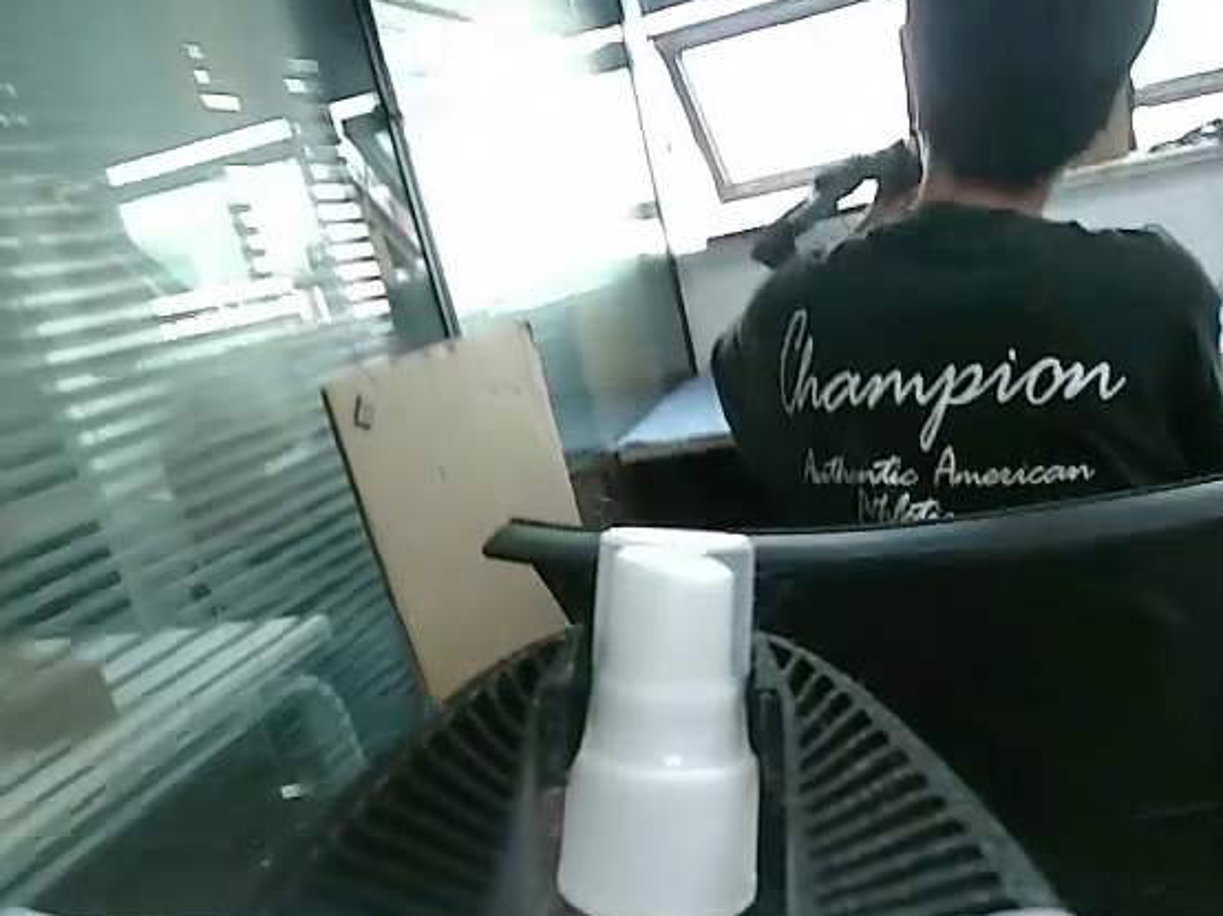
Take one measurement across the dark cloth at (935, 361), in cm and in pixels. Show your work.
Real size ≈ 41.8 cm
Edge pixels: (721, 394), (1217, 318)
Size in pixels = √((1217 - 721)² + (394 - 318)²) = 502 px
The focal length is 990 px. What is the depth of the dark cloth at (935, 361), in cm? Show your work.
Depth = focal length × real size / size in pixels = 990 × 41.8 / 502 = 82.4 cm
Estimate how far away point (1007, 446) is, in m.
0.78
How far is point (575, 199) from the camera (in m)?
1.69
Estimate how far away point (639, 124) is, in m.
1.94
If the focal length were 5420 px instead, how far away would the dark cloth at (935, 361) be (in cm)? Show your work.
Depth = focal length × real size / size in pixels = 5420 × 41.8 / 502 = 451.3 cm
